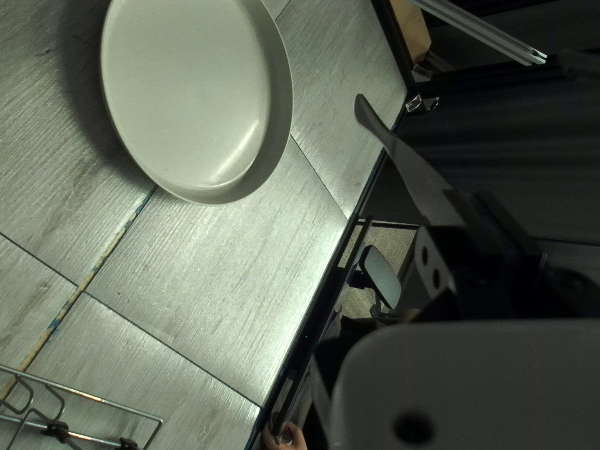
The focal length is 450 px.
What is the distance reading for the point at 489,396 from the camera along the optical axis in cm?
7.0

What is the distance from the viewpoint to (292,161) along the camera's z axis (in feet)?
1.997

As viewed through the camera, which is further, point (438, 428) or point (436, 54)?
point (436, 54)

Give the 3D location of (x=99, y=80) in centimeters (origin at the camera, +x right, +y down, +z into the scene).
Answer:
(-17.8, -12.9, 39.3)

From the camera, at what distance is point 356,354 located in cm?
7.9

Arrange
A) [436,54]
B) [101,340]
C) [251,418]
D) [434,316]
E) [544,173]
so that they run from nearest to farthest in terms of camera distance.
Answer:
[434,316] < [101,340] < [251,418] < [436,54] < [544,173]

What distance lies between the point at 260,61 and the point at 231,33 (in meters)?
0.051

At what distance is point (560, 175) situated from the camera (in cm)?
156.4

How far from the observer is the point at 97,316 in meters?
0.404

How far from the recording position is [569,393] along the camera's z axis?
0.070 m

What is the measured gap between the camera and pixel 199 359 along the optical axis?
1.647 feet

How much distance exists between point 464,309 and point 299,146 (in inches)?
20.89

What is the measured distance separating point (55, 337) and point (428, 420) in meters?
0.389

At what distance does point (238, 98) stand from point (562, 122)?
54.44 inches

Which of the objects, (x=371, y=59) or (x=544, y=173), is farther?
(x=544, y=173)

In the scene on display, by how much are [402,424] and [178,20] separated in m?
0.473

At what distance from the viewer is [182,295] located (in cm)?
48.0

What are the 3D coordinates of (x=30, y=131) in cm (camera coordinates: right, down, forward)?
(-21.7, -7.5, 35.3)

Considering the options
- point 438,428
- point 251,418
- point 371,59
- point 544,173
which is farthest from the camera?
point 544,173

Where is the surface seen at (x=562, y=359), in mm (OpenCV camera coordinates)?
(43, 22, 76)

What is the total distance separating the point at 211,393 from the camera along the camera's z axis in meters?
0.520

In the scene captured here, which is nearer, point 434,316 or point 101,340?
point 434,316

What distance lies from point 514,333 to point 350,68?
26.74 inches
